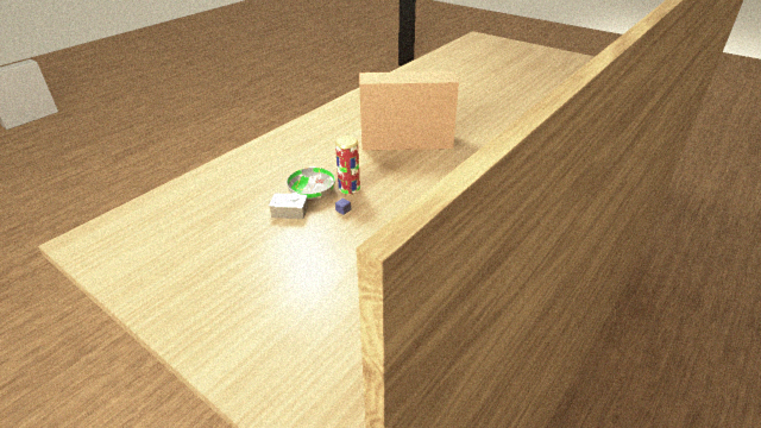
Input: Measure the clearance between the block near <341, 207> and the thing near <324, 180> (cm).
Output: 4 centimeters
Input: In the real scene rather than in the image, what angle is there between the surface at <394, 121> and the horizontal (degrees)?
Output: 90°
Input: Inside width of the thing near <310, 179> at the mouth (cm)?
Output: 11 centimeters
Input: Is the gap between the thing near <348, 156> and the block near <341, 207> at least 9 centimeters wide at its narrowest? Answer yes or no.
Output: no
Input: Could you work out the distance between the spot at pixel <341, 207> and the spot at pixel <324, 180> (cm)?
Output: 14 centimeters
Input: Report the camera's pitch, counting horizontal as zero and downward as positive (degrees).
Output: 37°
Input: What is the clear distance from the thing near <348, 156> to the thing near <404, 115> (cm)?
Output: 17 centimeters
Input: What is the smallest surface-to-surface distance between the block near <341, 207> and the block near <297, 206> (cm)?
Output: 7 centimeters
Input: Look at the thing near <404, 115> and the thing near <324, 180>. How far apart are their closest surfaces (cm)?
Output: 17 centimeters
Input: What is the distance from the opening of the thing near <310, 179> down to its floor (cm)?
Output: 3 centimeters
